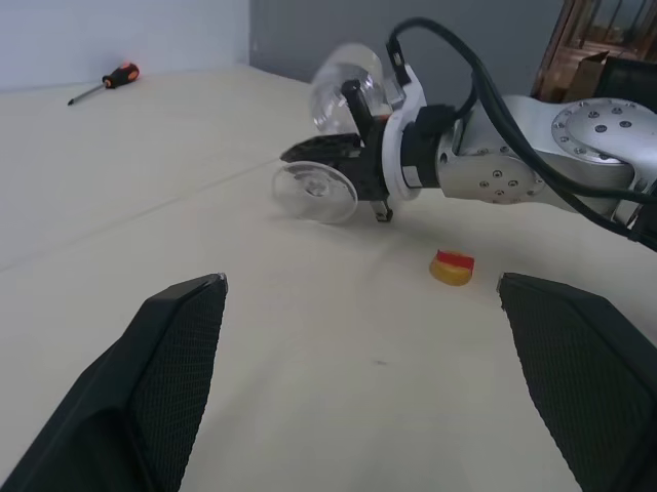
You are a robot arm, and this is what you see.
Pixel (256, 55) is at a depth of 87.2 centimeters.
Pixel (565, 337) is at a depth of 7.5 centimeters.
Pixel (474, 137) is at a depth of 25.7 centimeters.
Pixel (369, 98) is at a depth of 29.6 centimeters.
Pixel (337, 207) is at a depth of 33.5 centimeters.
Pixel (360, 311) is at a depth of 26.7 centimeters.
